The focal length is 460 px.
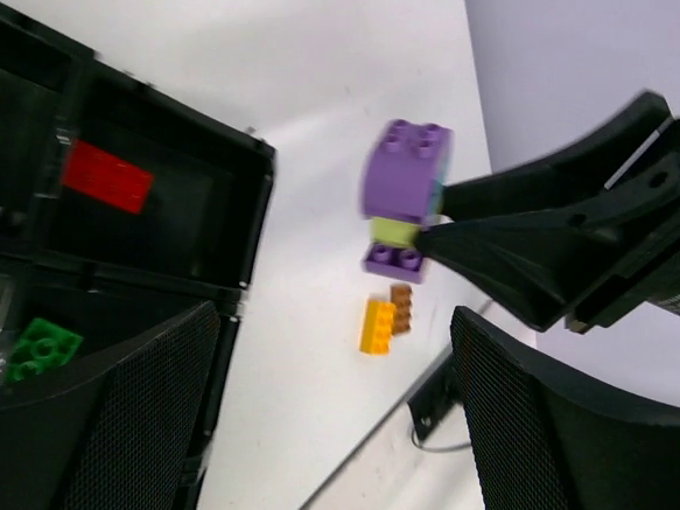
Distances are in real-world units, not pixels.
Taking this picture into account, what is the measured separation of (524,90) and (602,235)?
23.07 inches

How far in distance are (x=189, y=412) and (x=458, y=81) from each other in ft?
2.118

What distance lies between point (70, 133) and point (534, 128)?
65.3cm

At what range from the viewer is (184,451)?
0.127 metres

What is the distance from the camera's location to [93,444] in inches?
3.26

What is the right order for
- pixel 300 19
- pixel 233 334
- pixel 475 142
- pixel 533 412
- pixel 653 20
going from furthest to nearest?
pixel 475 142 → pixel 653 20 → pixel 300 19 → pixel 233 334 → pixel 533 412

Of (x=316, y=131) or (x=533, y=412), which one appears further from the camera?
(x=316, y=131)

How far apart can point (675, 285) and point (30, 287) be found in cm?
31.1

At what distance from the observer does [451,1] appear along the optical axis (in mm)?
628

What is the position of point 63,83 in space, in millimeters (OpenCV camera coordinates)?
(-147, -91, 244)

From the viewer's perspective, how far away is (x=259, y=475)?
0.461m

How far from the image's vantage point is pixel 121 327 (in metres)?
0.351

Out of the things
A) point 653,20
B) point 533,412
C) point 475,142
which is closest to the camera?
point 533,412

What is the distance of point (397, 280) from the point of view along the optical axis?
59.2 cm

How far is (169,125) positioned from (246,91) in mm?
114

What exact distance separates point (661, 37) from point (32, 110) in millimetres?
669

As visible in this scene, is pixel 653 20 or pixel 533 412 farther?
pixel 653 20

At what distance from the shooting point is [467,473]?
795mm

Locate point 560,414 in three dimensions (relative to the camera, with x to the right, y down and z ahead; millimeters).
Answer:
(33, 24, 68)

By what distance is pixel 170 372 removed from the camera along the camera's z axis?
116 millimetres

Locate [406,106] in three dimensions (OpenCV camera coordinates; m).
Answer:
(0.085, -0.188, 0.579)

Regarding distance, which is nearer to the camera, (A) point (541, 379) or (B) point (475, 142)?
(A) point (541, 379)

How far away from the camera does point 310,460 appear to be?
1.672 feet
